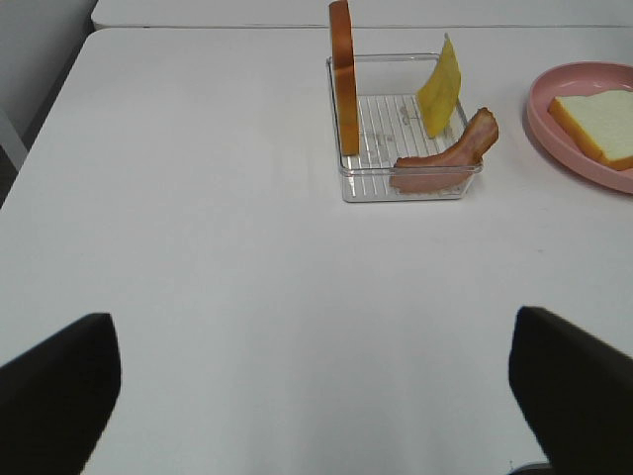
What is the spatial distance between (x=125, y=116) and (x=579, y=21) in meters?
0.644

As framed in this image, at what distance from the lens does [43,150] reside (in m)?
0.523

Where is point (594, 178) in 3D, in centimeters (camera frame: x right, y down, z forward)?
(27.9, -3.7, 49.0)

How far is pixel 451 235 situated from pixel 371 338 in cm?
13.5

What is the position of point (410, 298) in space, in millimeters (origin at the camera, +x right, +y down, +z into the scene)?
(82, 70, 413)

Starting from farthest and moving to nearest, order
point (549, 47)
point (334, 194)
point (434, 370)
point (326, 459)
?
1. point (549, 47)
2. point (334, 194)
3. point (434, 370)
4. point (326, 459)

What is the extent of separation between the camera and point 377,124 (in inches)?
22.14

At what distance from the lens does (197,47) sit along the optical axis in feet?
2.152

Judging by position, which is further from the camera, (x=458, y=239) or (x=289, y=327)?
(x=458, y=239)

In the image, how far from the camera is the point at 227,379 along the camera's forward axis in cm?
36.6

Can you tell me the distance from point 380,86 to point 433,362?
0.348 m

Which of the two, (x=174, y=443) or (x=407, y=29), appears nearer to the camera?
(x=174, y=443)

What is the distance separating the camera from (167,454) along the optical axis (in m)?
0.332

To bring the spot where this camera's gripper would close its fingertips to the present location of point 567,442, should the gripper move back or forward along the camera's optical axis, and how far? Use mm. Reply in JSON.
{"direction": "back", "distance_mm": 21}

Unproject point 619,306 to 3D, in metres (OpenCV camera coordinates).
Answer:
(0.255, 0.076, 0.412)

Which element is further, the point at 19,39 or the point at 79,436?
the point at 19,39

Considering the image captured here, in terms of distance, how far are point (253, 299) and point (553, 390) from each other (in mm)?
325

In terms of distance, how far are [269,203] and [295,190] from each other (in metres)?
0.030

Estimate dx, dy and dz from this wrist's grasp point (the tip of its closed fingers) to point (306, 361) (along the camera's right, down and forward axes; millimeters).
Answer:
(-6, 80, 255)

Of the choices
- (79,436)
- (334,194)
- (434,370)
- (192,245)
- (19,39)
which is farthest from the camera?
(19,39)

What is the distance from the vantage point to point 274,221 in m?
0.466

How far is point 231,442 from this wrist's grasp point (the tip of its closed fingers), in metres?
0.256

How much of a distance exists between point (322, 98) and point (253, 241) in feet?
0.749

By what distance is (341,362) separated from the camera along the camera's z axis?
0.375 meters

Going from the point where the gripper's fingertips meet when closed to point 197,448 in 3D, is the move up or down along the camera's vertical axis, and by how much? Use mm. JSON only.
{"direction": "down", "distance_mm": 126}

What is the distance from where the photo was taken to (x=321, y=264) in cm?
43.4

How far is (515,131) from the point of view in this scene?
1.827 ft
